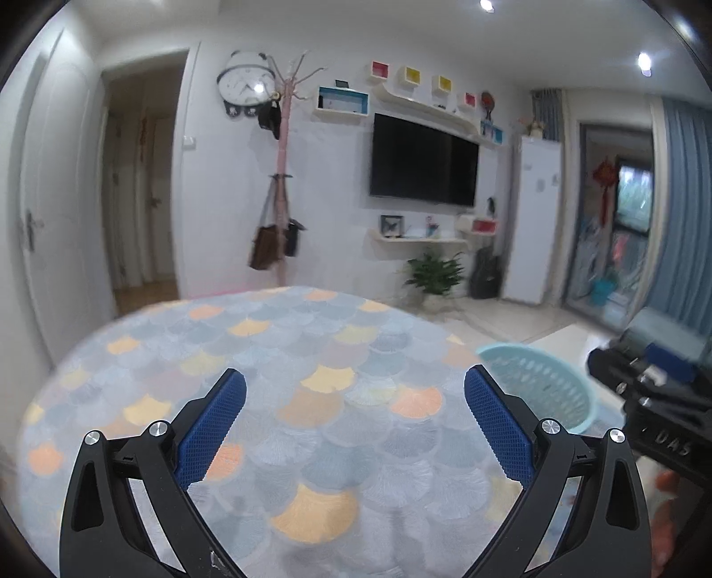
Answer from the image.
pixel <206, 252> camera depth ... 1.58 meters
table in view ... yes
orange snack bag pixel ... not in frame
